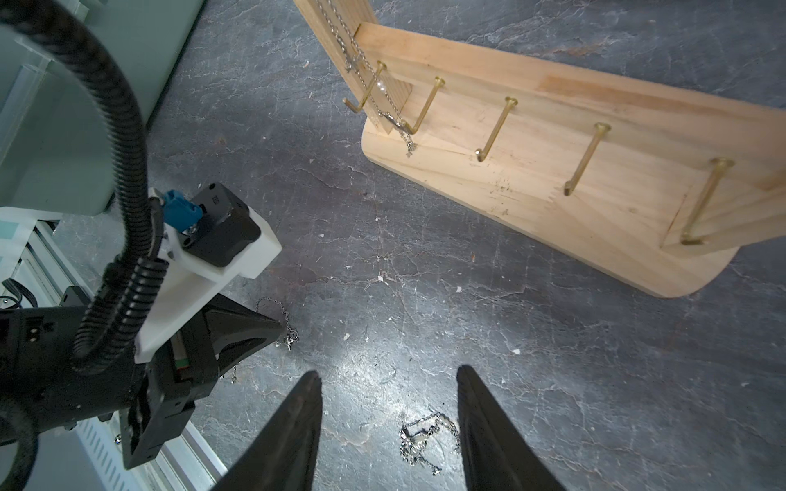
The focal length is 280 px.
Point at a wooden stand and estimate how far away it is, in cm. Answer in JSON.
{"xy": [642, 220], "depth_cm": 17.0}
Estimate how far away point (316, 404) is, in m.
0.091
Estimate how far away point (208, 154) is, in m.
0.348
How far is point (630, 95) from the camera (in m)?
0.111
